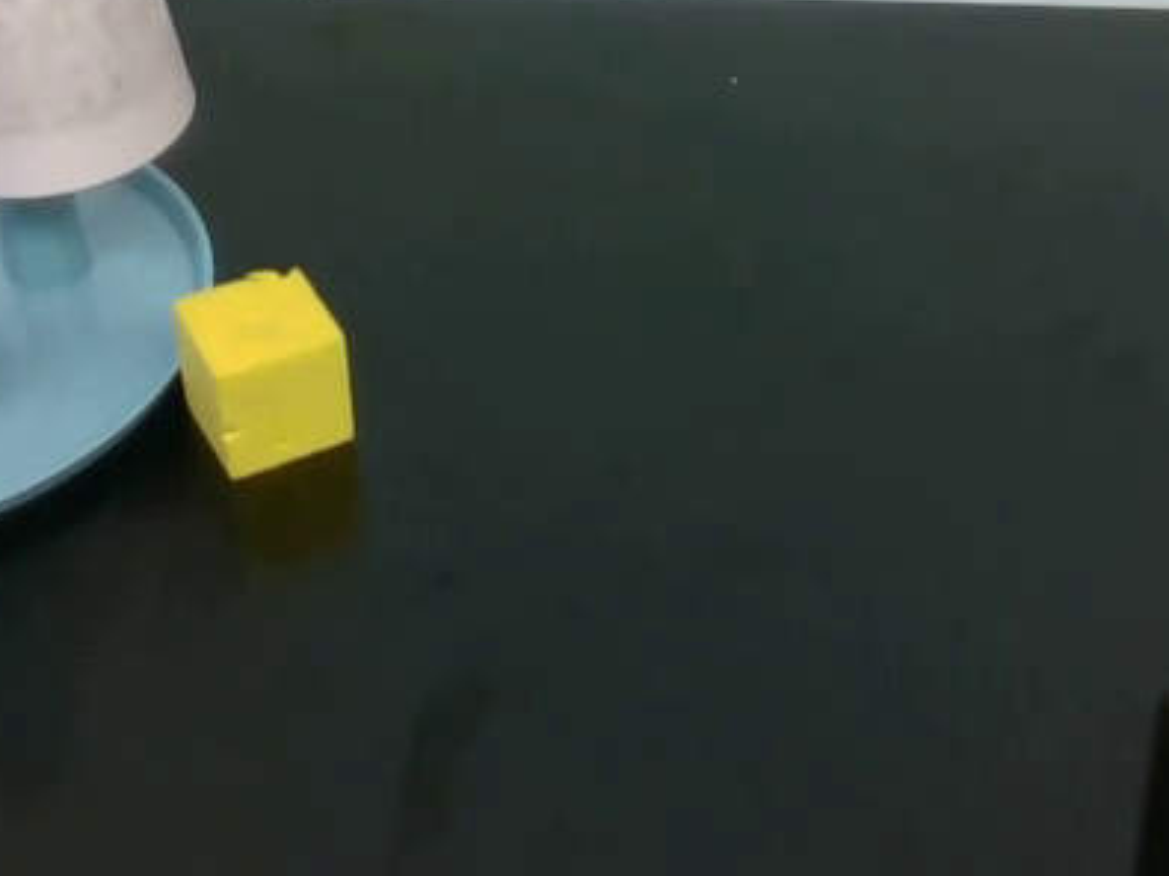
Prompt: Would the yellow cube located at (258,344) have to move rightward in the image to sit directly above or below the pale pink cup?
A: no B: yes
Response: A

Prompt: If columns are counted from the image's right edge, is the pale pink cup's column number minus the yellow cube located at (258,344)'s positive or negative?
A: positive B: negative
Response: A

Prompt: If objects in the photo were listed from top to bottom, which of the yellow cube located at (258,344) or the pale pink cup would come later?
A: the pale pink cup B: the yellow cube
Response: B

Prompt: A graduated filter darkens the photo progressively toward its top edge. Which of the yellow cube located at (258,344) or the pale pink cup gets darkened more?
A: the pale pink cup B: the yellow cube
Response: A

